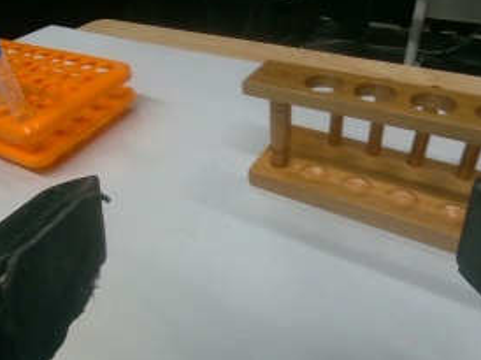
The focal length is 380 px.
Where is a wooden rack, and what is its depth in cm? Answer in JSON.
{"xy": [394, 188], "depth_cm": 24.9}
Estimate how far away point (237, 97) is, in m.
0.386
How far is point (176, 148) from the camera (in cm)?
32.9
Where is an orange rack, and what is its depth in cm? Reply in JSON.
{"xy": [78, 93], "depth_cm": 31.7}
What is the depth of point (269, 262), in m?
0.231
